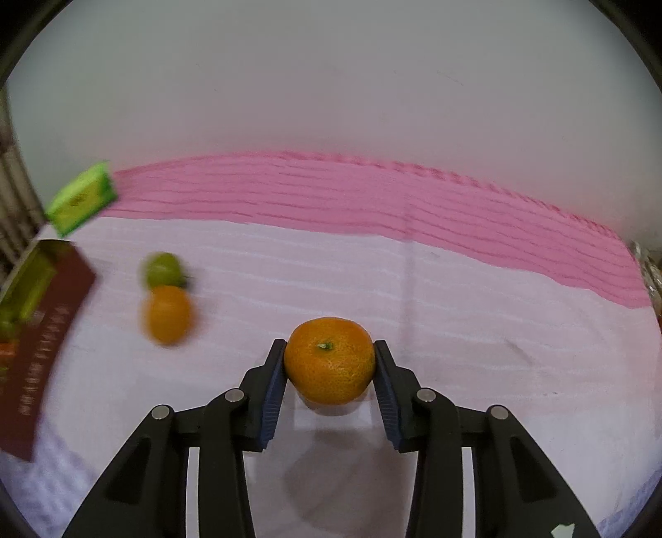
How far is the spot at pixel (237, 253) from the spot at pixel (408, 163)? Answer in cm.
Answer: About 24.1 cm apart.
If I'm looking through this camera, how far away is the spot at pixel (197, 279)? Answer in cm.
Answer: 18.2 cm from the camera.
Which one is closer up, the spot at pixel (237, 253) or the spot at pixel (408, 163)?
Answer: The spot at pixel (237, 253) is closest.
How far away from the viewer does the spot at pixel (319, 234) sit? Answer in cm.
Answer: Roughly 21.2 cm.
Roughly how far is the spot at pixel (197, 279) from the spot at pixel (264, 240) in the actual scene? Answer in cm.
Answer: Around 6.5 cm, point to point.
